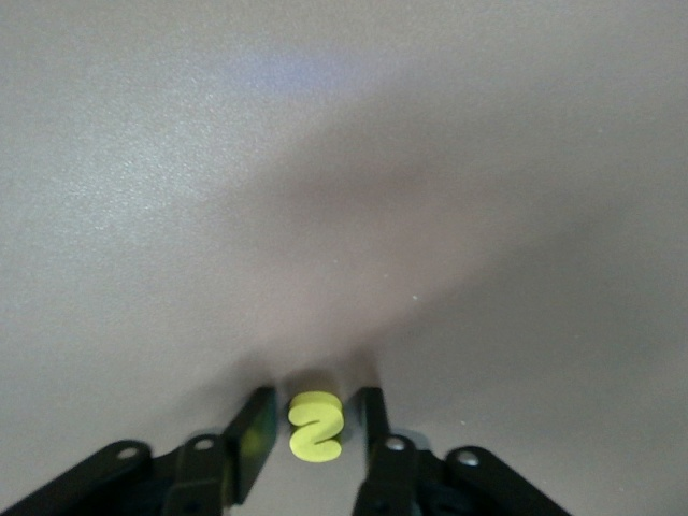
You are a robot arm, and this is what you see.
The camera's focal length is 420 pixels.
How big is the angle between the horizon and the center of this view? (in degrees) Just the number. 78
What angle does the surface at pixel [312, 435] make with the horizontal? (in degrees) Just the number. 6
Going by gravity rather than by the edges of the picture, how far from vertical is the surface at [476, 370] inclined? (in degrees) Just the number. 90
